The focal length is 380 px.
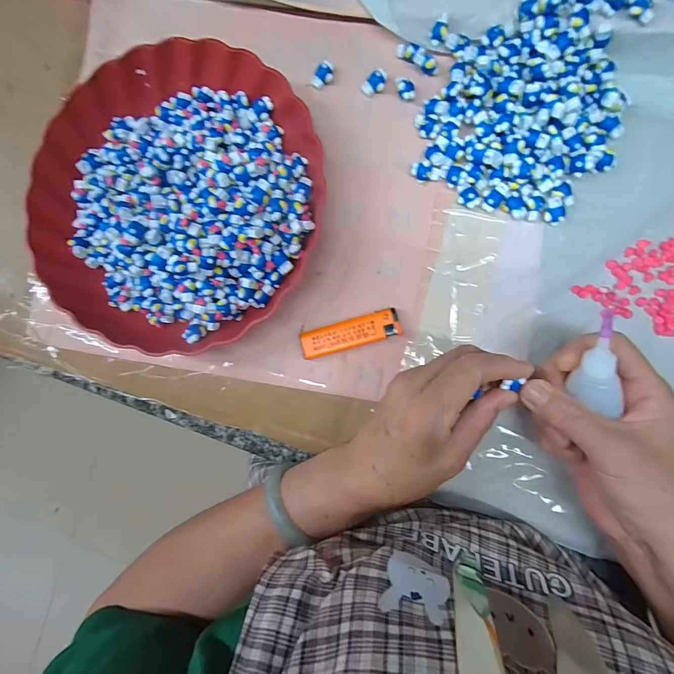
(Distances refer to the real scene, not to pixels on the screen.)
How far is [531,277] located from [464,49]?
0.19 metres

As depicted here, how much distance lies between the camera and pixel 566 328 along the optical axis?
284 millimetres

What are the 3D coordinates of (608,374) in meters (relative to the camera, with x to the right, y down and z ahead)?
(0.157, 0.022, 0.220)

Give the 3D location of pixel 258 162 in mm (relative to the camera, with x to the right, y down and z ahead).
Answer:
(-59, -131, 286)

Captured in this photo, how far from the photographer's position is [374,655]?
160 millimetres

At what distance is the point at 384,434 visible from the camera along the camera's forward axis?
0.763 feet

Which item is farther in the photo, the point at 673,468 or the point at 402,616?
the point at 673,468

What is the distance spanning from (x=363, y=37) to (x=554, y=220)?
0.22 metres

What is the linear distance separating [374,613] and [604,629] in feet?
0.40

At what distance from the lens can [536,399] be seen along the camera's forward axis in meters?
0.23

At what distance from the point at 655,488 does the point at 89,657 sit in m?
0.34

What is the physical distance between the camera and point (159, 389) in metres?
0.34

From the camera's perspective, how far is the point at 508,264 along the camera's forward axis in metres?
0.30

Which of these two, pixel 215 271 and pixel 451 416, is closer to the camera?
pixel 451 416

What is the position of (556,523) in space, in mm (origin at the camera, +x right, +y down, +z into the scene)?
(163, 138, 281)

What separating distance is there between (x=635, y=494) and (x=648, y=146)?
246 millimetres

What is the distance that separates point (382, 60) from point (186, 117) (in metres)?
0.17

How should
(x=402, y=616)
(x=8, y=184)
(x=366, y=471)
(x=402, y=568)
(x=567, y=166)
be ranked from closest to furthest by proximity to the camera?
(x=402, y=616) < (x=402, y=568) < (x=366, y=471) < (x=567, y=166) < (x=8, y=184)

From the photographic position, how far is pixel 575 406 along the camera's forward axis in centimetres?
22.0

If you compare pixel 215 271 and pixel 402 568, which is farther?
pixel 215 271

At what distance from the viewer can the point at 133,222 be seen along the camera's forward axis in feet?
0.95

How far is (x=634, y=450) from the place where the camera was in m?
0.20

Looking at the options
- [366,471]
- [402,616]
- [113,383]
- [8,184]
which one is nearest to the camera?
[402,616]
